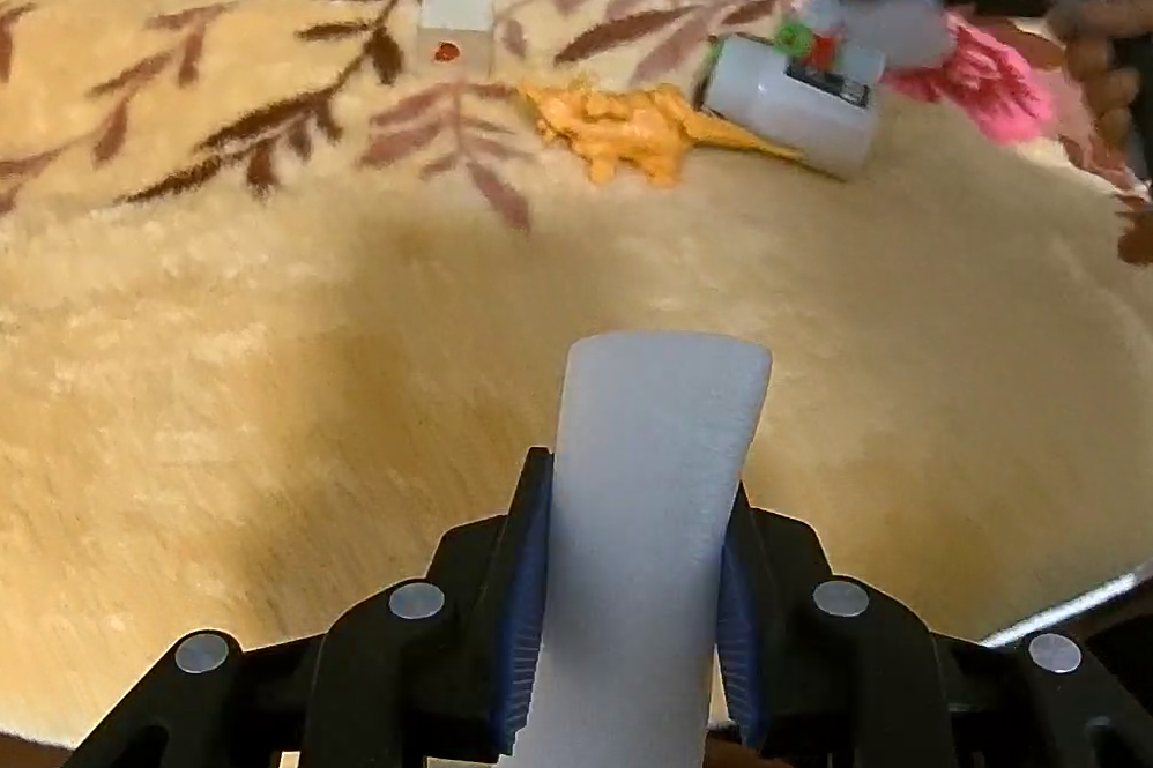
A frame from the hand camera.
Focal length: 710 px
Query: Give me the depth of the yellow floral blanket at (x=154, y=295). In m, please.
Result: roughly 0.185 metres
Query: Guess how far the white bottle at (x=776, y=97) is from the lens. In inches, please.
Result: roughly 11.8 inches
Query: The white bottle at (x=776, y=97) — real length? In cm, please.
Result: roughly 7.7 centimetres
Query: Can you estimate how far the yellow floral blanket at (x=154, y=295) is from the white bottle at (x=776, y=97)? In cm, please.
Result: roughly 25.6 centimetres
